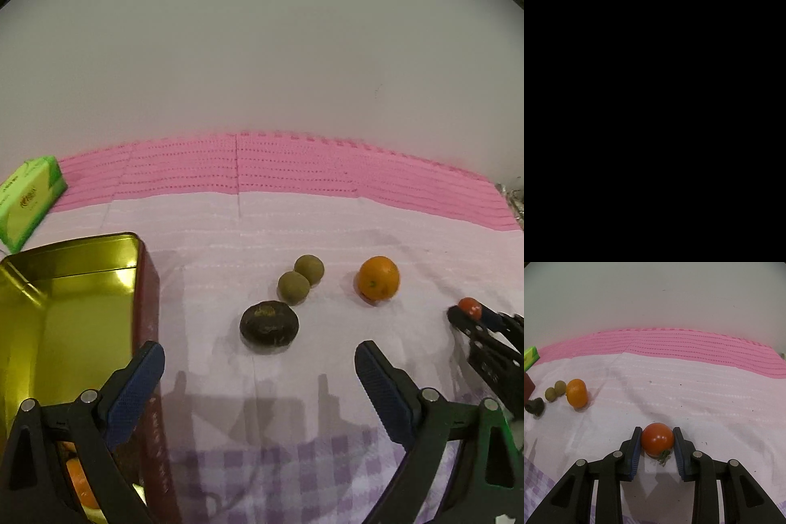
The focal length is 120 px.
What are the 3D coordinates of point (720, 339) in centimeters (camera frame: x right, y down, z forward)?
(17.2, -14.5, 27.5)

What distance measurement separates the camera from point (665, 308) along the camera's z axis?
283 millimetres

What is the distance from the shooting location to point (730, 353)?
240 mm

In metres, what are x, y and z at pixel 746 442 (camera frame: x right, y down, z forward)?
(0.109, 0.057, 0.110)

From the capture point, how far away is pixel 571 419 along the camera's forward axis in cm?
14.0

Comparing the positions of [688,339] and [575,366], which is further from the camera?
[688,339]

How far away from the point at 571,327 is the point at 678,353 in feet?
1.314

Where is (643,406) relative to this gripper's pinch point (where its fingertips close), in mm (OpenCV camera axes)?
(-16, -26, 22)

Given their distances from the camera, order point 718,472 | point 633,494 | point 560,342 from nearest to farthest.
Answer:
point 718,472
point 633,494
point 560,342

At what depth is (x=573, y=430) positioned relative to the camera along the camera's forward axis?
0.421ft

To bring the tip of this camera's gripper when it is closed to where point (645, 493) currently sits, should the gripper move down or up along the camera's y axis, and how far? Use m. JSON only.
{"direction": "down", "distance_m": 0.049}

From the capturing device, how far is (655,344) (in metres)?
0.260

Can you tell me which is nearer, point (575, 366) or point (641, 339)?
point (575, 366)

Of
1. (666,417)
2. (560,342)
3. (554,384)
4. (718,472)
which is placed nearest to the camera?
(718,472)

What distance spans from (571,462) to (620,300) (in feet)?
1.255

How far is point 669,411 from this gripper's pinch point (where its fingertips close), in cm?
2.9

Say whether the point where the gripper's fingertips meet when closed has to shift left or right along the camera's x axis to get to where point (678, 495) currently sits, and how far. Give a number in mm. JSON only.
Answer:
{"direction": "right", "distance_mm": 19}

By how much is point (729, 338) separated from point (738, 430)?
0.885 ft

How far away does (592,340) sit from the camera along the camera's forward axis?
309 millimetres

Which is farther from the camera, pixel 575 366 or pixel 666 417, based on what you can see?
pixel 575 366

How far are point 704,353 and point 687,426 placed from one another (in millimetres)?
169

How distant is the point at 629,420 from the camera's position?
0.451 ft

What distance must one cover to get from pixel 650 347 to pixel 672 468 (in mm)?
226

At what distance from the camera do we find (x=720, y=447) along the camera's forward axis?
111mm

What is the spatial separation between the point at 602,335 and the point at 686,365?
0.267m

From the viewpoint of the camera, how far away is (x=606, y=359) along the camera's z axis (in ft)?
0.738

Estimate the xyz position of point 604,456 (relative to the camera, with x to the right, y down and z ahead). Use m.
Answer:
(-0.052, 0.065, 0.108)
